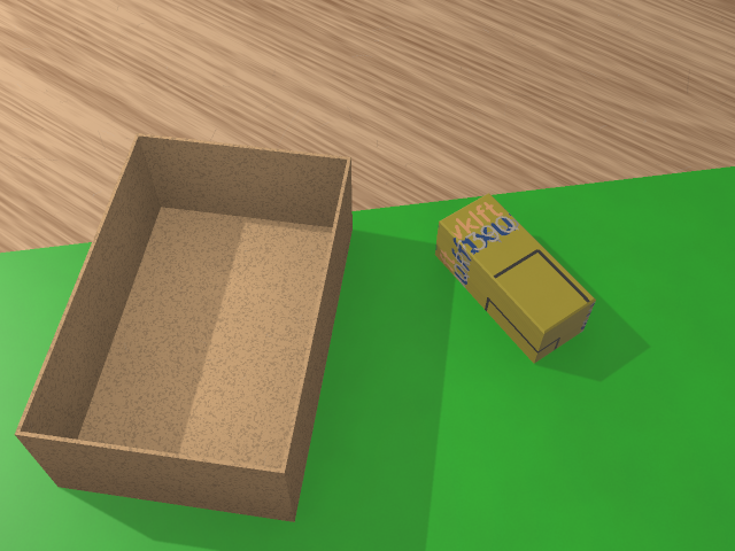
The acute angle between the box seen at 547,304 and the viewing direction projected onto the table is 35°.
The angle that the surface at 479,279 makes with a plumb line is 0°.
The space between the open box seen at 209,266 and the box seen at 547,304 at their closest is 4.2 cm.
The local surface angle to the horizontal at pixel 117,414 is 0°.
